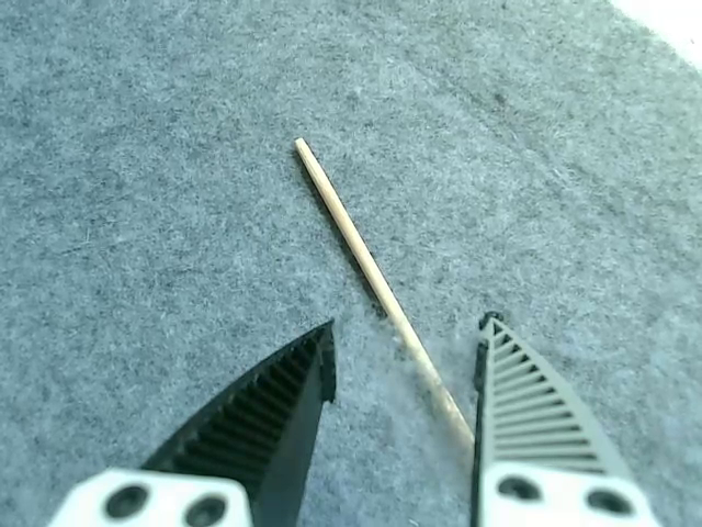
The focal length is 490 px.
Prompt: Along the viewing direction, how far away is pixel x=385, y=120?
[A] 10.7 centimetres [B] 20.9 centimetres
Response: [B]

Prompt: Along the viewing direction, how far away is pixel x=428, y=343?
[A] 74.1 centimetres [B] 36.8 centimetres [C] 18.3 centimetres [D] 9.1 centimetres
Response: [C]

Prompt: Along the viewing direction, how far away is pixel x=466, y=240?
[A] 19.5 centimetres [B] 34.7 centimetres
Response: [A]

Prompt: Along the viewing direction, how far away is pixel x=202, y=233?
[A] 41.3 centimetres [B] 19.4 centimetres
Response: [B]

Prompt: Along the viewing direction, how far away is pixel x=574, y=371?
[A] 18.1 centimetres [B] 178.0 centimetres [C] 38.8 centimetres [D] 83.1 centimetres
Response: [A]

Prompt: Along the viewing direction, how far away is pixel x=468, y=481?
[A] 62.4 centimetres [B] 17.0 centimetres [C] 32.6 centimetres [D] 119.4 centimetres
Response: [B]

